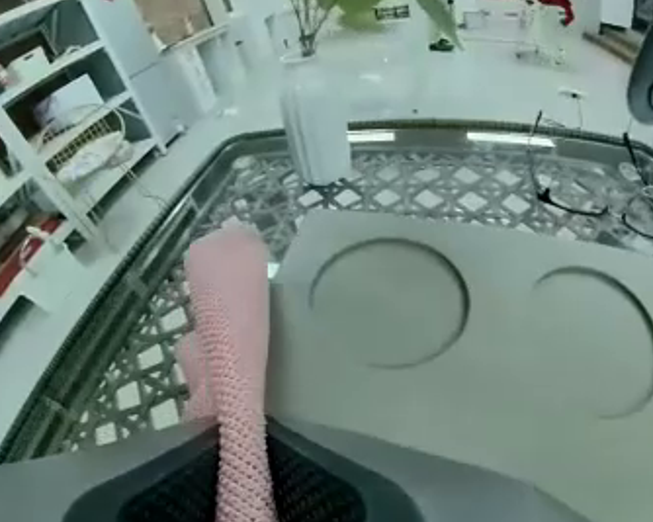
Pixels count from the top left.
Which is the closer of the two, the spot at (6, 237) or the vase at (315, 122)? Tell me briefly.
The vase at (315, 122) is nearer.

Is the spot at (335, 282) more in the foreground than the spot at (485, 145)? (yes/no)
yes

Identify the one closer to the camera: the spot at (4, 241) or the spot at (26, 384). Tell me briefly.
The spot at (26, 384) is closer.

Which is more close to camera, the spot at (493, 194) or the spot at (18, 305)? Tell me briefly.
The spot at (493, 194) is nearer the lens.

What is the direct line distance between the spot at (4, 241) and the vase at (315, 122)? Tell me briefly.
roughly 238.1cm

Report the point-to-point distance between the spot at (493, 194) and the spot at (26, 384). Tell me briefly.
Estimated: 178.5cm.

